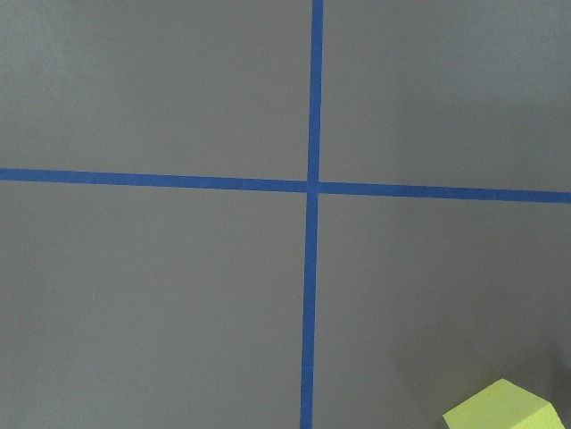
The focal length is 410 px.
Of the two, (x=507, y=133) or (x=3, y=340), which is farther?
(x=507, y=133)

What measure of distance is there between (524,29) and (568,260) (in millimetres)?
212

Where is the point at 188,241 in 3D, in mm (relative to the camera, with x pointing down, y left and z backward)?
(21, 81, -348)

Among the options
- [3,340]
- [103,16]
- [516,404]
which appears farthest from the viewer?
[103,16]

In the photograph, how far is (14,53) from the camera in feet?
1.16

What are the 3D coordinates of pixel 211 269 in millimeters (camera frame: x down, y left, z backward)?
(45, 62, -347)

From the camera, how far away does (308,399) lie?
0.34 metres

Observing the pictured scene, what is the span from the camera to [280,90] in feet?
1.18

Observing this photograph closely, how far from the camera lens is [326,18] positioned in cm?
36.7

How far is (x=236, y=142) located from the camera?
356mm

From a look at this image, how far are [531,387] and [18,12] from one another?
0.55 m

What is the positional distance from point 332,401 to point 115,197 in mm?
248

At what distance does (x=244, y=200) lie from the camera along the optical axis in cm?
35.3

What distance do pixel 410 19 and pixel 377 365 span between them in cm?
30.4

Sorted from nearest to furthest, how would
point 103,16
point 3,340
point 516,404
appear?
1. point 516,404
2. point 3,340
3. point 103,16

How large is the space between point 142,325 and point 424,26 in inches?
14.06

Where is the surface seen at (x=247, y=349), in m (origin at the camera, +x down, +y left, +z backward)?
(0.110, 0.031, -0.344)

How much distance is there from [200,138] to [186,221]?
7.2cm

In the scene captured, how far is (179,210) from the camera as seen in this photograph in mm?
350

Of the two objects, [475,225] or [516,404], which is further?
[475,225]

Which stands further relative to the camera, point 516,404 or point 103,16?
point 103,16

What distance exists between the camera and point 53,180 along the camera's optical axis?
34.7 cm

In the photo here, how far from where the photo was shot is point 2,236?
0.34 meters
